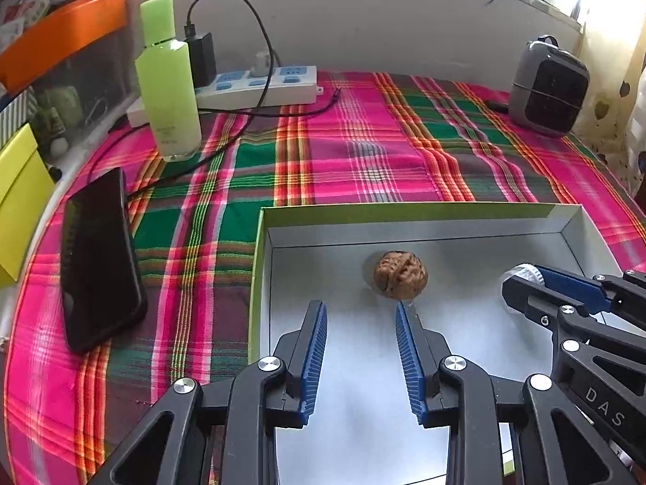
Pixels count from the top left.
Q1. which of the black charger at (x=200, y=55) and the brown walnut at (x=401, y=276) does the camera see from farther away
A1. I think the black charger.

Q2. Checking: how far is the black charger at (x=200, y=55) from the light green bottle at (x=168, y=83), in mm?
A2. I'd say 117 mm.

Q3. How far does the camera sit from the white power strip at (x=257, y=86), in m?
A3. It's roughly 0.277 m from the lens.

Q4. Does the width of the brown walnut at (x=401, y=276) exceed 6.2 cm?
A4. Nope.

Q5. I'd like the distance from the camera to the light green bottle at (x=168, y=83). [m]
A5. 0.168 m, roughly.

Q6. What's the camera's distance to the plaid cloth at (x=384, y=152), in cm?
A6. The depth is 24.5 cm.

